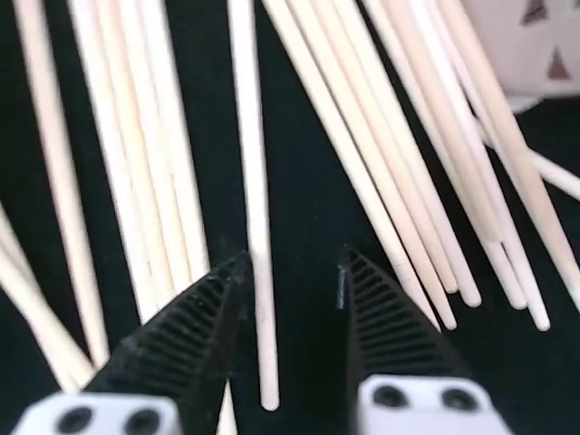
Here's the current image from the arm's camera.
Operator: Out of the surface at x=308, y=418 and the surface at x=381, y=336, which one is the farther away?
Robot: the surface at x=308, y=418
Operator: Can you see whether the surface at x=460, y=383 or the surface at x=185, y=139 is farther from the camera?
Robot: the surface at x=185, y=139
Operator: the depth at the surface at x=236, y=135?
Robot: 122 millimeters
Operator: Could you estimate how far the surface at x=324, y=148 is from the camera?
Robot: 126 millimeters
Operator: please estimate depth for the surface at x=22, y=69
Robot: 110 millimeters
Operator: Based on this photo, what's the distance between the surface at x=308, y=418 and the surface at x=324, y=148?
Robot: 93 millimeters
Operator: Judging from the image, how far is the surface at x=236, y=135 from the surface at x=22, y=69?
Robot: 59 millimeters
